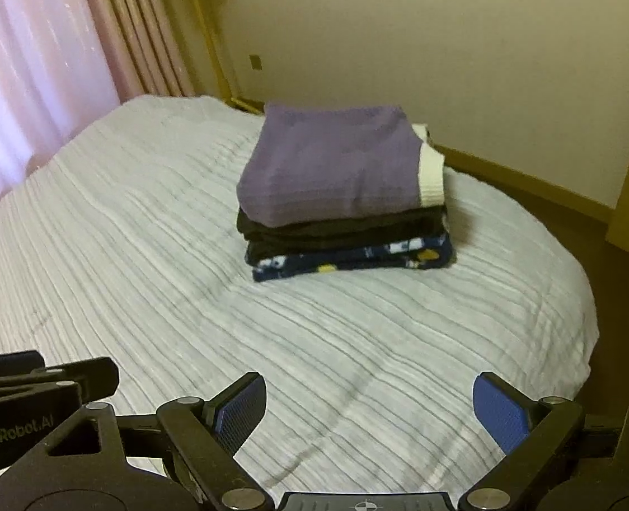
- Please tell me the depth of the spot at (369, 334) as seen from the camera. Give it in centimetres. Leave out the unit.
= 56.1
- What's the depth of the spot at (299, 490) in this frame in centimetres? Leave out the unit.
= 44.2
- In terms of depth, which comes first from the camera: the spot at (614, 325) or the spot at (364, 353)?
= spot at (364, 353)
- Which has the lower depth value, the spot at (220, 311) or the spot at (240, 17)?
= spot at (220, 311)
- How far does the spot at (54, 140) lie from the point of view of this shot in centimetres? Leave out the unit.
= 159.0
